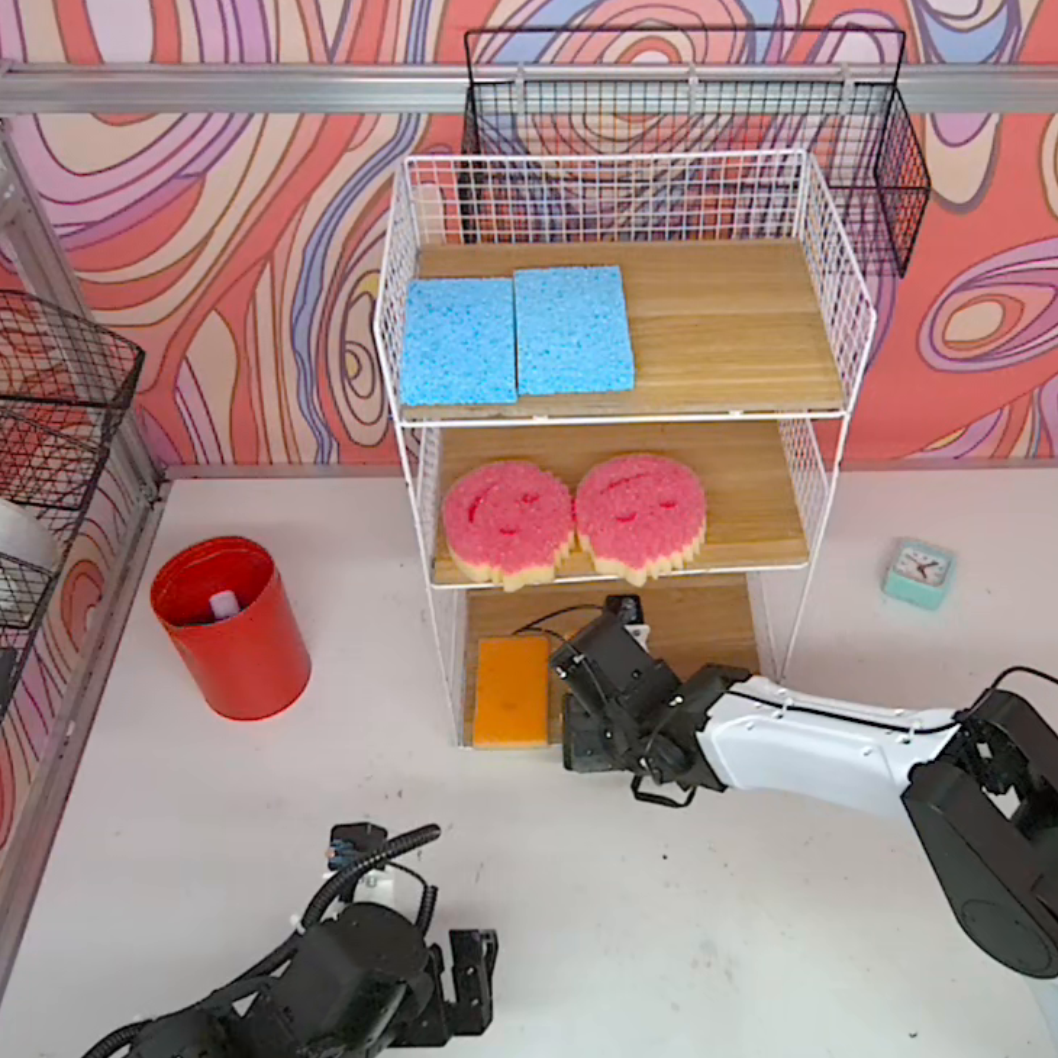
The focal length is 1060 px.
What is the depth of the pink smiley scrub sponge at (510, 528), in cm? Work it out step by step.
Opposite edges: (445, 528), (574, 528)
Actual size ≈ 9.7 cm
Apparent size = 574 - 445 = 129 px
Depth = focal length × actual size / apparent size = 1060 × 9.7 / 129 = 79.7 cm
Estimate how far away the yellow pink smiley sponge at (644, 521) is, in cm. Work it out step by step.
Opposite edges: (576, 521), (712, 521)
Actual size ≈ 10.3 cm
Apparent size = 712 - 576 = 136 px
Depth = focal length × actual size / apparent size = 1060 × 10.3 / 136 = 80.3 cm
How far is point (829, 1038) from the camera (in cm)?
83.7
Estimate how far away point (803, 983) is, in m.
0.866
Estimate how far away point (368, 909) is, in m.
0.614
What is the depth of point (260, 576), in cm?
94.6
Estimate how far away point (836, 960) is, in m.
0.876
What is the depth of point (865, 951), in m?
0.878
